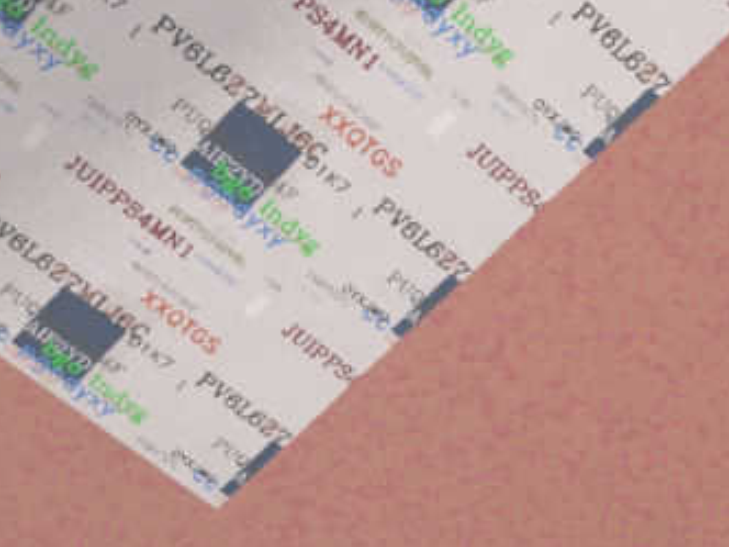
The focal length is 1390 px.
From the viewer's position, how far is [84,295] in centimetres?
33.2

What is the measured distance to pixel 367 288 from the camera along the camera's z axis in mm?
327

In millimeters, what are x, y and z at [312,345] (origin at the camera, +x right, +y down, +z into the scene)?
(-12, 17, 336)

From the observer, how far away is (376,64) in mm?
300

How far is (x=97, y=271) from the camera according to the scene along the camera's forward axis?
32.9 centimetres

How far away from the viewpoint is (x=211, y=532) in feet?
1.196

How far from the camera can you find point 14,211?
32.2cm

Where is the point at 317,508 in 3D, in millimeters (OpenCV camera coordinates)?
(-12, 59, 360)

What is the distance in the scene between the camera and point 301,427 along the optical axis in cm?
34.7

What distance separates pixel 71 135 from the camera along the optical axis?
12.28 inches

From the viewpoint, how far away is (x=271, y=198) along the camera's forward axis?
31.7cm
